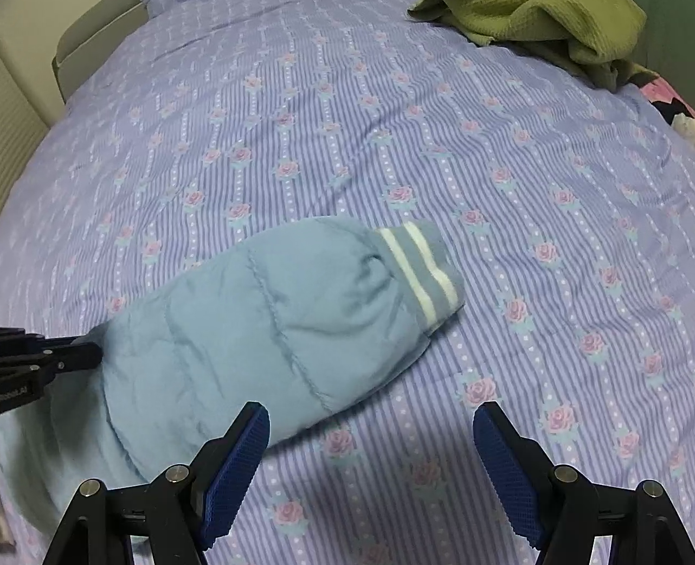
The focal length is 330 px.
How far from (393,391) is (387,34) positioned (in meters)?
0.566

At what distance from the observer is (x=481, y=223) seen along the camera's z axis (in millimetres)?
253

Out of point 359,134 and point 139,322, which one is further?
point 359,134

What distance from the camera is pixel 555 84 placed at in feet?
1.115

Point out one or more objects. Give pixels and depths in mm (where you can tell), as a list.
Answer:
- bedspread [421,147]: 302 mm
- pants [269,320]: 187 mm
- green waffle-knit garment [524,6]
- cuff [421,271]: 197 mm

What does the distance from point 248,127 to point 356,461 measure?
0.371m

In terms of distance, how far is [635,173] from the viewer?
0.256 metres

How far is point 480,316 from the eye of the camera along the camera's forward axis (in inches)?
8.65

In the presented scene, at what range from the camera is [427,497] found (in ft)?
0.563

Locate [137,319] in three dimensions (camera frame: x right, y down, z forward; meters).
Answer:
(-0.153, 0.023, 0.207)

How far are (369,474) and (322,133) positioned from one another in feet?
1.045

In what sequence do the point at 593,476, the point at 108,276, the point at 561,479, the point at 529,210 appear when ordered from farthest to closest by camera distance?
the point at 108,276, the point at 529,210, the point at 593,476, the point at 561,479

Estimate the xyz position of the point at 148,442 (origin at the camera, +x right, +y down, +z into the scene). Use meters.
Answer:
(-0.134, 0.100, 0.173)

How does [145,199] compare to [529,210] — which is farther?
[145,199]

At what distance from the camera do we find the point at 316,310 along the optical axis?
18.1 centimetres

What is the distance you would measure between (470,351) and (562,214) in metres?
0.155

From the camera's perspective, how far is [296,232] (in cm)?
19.4

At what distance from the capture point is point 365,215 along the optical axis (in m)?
0.273
